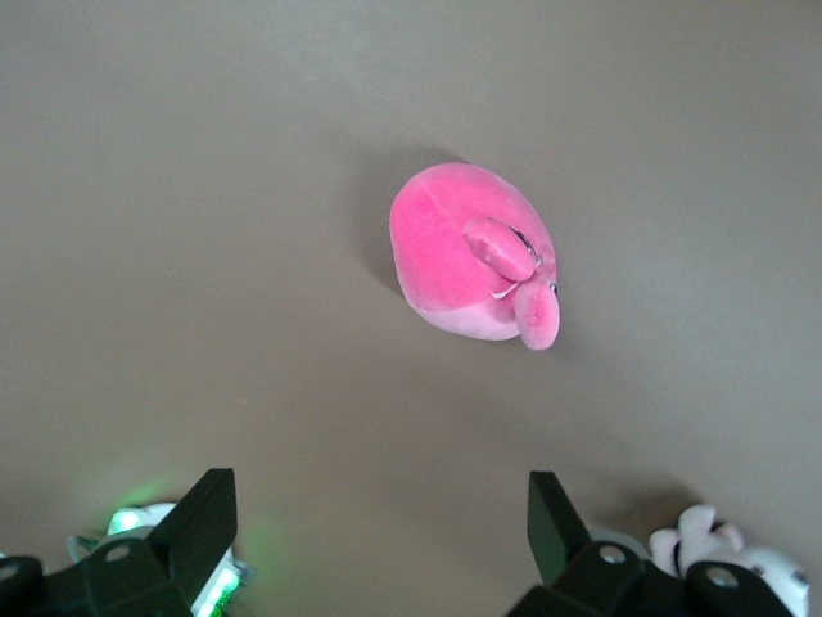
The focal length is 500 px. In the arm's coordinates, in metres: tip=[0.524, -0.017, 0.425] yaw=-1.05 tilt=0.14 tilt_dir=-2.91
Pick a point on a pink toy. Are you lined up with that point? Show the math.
Pink toy: at (475, 260)
Where the gripper would land: (416, 304)
Offset right in the image ≈ 0.052 m
Offset up in the image ≈ 0.048 m
Image right, in the arm's axes = (cos(yaw), sin(yaw)) = (cos(-1.05), sin(-1.05)) = (0.498, -0.867)
Image up, in the arm's axes = (-sin(yaw), cos(yaw)) = (0.867, 0.498)
Move = offset right * image right + offset up * image up = 0.052 * (0.498, -0.867) + 0.048 * (0.867, 0.498) = (0.068, -0.021) m
New position = tip + move = (0.524, -0.017) + (0.068, -0.021) = (0.592, -0.038) m
Distance to move = sqrt(0.068^2 + (-0.021)^2) = 0.071 m
Lined up (within 0.02 m)? 0.071 >= 0.02, so no
